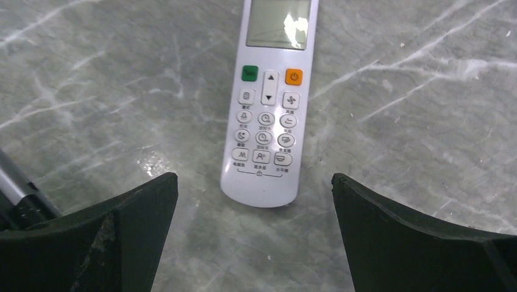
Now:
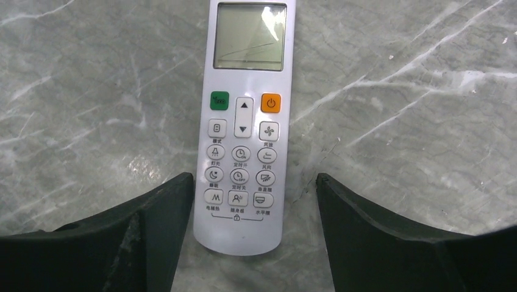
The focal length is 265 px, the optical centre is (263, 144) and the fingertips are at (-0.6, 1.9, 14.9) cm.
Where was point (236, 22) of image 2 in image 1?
[268, 8]
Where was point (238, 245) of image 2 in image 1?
[259, 197]
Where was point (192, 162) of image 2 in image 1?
[221, 129]
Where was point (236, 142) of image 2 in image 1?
[262, 108]
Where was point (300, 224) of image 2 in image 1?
[314, 188]
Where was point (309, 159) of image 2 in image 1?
[324, 131]
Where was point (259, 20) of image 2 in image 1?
[287, 7]
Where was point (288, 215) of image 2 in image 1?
[303, 179]
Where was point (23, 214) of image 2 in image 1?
[75, 166]
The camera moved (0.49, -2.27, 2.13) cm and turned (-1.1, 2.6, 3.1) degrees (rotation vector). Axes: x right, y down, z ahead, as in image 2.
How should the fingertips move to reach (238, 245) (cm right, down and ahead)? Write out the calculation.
Match in image 1: (259, 197)
Lens distortion: small
Corrected for the turn = (259, 197) rotated by (1.1, -2.6, -3.1) degrees = (250, 192)
Disparity in y = 192 - 245 = -53 px
Pixels from centre = 192 - 144 = 48 px
Depth = (focal length * move down - pixels from centre * move ahead) / disparity = (265 * (-2.27) - 48 * 2.13) / (-53) = (-601.55 - 102.24) / (-53) = -703.79 / (-53) = 13.3 cm
Right of the camera = (x - centre x) * depth / focal length = (238 - 263) * 13.3 / 265 = -1.3 cm
Down from the camera = (y - centre y) * depth / focal length = (245 - 144) * 13.3 / 265 = 5.1 cm
Offset = (right, down, depth) - fingertips = (-1.3, 5.1, 13.3) - (-0.6, 1.9, 14.9) = (-0.7, 3.2, -1.6) cm
Is that point where the fingertips would close? maybe
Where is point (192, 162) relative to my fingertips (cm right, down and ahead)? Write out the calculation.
Match in image 1: (221, 129)
Lens distortion: small
Corrected for the turn = (221, 129) rotated by (1.1, -2.6, -3.1) degrees = (208, 126)
Disparity in y = 126 - 162 = -36 px
Pixels from centre = 126 - 144 = -18 px
Depth = (focal length * move down - pixels from centre * move ahead) / disparity = (265 * (-2.27) - (-18) * 2.13) / (-36) = (-601.55 - (-38.34)) / (-36) = -563.21 / (-36) = 15.6 cm
Right of the camera = (x - centre x) * depth / focal length = (192 - 263) * 15.6 / 265 = -4.2 cm
Down from the camera = (y - centre y) * depth / focal length = (162 - 144) * 15.6 / 265 = 1.1 cm
Offset = (right, down, depth) - fingertips = (-4.2, 1.1, 15.6) - (-0.6, 1.9, 14.9) = (-3.6, -0.8, 0.7) cm
Is that point where the fingertips would close? maybe
